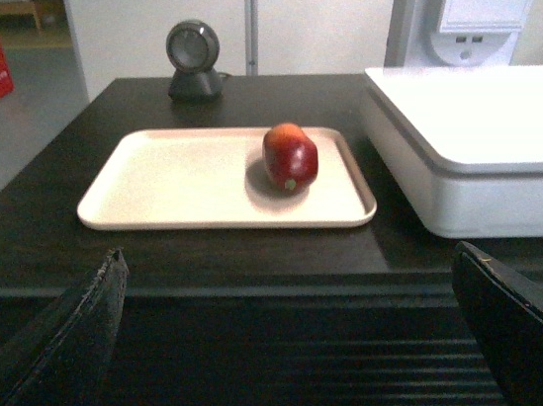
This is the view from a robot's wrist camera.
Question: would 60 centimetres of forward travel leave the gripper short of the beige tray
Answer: no

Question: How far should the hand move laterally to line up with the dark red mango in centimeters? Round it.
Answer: 3 centimetres to the right

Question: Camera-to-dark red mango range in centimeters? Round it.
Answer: roughly 41 centimetres

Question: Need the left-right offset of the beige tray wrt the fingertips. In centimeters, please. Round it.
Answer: 8 centimetres to the left

